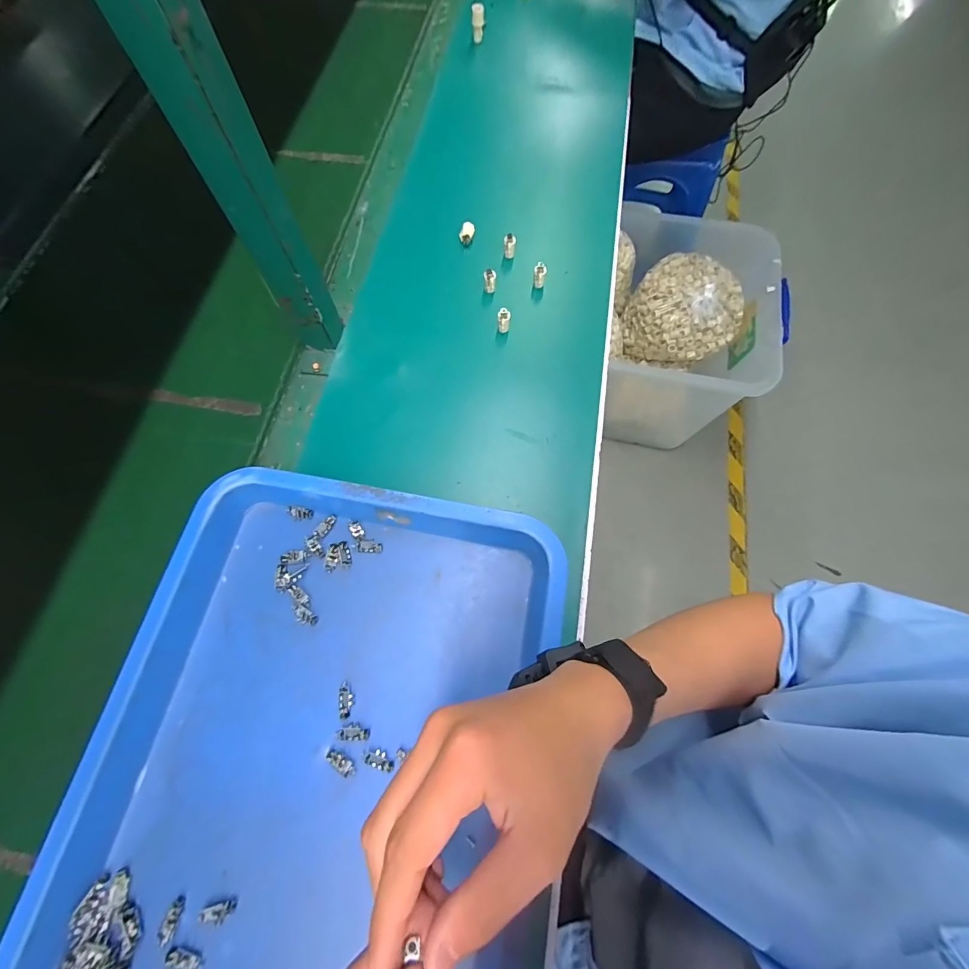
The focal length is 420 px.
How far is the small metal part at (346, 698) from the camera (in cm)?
35.0
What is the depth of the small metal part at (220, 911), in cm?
30.5
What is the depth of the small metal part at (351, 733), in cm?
33.9
